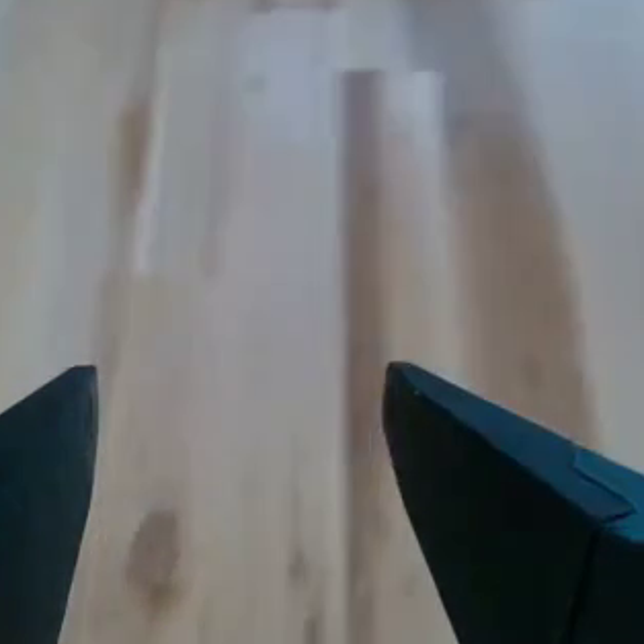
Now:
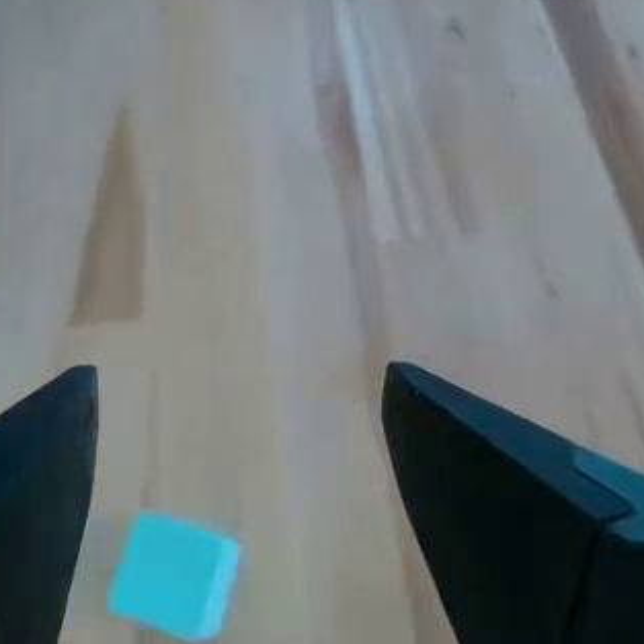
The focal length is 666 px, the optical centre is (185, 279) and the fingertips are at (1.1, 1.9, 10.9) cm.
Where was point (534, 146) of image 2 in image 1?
[288, 208]
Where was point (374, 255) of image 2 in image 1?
[126, 284]
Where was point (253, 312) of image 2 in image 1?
[7, 318]
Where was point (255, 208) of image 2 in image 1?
[36, 221]
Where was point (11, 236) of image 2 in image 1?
out of view
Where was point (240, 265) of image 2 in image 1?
[9, 272]
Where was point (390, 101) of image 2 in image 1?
[181, 141]
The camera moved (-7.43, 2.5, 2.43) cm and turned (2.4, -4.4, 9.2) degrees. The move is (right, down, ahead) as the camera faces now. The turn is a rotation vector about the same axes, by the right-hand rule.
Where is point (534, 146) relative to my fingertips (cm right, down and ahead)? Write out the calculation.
In image 1: (288, 208)
Lens distortion: small
With the camera's turn undone = (288, 208) rotated by (-2.4, 4.4, -9.2) degrees = (330, 215)
Disparity in x = 330 − 534 = -204 px
Pixels from centre = 330 − 185 = 145 px
Depth = (focal length × move right − pixels from centre × move ahead) ÷ disparity = (666 × (-7.43) − 145 × 2.43) ÷ (-204) = (-4948.38 − 352.35) ÷ (-204) = -5300.73 ÷ (-204) = 26.0 cm
Right of the camera = (x − centre x) × depth ÷ focal length = (534 − 185) × 26.0 ÷ 666 = 13.6 cm
Down from the camera = (y − centre y) × depth ÷ focal length = (146 − 279) × 26.0 ÷ 666 = -5.2 cm
From the fingertips = (right, down, depth) − fingertips = (13.6, -5.2, 26.0) − (1.1, 1.9, 10.9) = (12.5, -7.1, 15.1) cm
Would closing now pinch that exact spot? no
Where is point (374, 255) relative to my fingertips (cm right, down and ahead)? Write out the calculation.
In image 1: (126, 284)
Lens distortion: small
With the camera's turn undone = (126, 284) rotated by (-2.4, 4.4, -9.2) degrees = (181, 317)
Disparity in x = 181 − 374 = -193 px
Pixels from centre = 181 − 185 = -4 px
Depth = (focal length × move right − pixels from centre × move ahead) ÷ disparity = (666 × (-7.43) − (-4) × 2.43) ÷ (-193) = (-4948.38 − (-9.72)) ÷ (-193) = -4938.66 ÷ (-193) = 25.6 cm
Right of the camera = (x − centre x) × depth ÷ focal length = (374 − 185) × 25.6 ÷ 666 = 7.3 cm
Down from the camera = (y − centre y) × depth ÷ focal length = (255 − 279) × 25.6 ÷ 666 = -0.9 cm
From the fingertips = (right, down, depth) − fingertips = (7.3, -0.9, 25.6) − (1.1, 1.9, 10.9) = (6.2, -2.8, 14.7) cm
Would closing now pinch that exact spot? no
